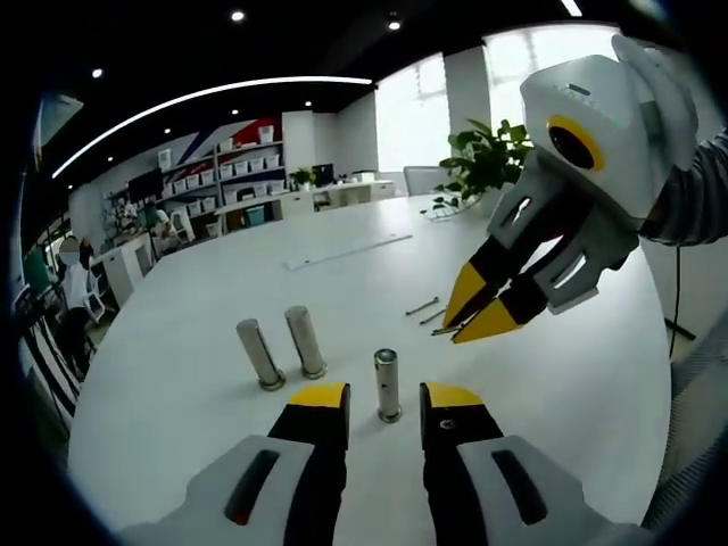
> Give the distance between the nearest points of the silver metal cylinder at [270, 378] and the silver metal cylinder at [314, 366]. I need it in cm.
1.6
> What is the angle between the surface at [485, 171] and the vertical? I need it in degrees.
8
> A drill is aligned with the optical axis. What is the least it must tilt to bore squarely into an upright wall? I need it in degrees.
24
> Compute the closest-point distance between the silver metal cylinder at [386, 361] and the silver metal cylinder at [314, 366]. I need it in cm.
6.4
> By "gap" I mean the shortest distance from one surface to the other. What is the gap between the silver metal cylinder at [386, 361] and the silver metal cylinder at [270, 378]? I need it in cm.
8.8
